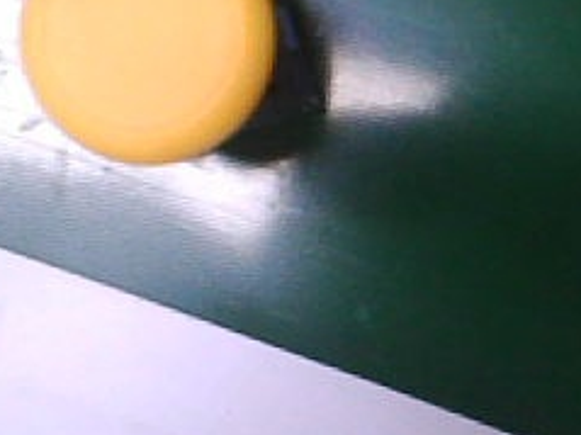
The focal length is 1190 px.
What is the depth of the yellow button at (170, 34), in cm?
13.2
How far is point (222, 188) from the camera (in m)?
0.244
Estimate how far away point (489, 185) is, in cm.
23.9
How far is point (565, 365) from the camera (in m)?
0.237
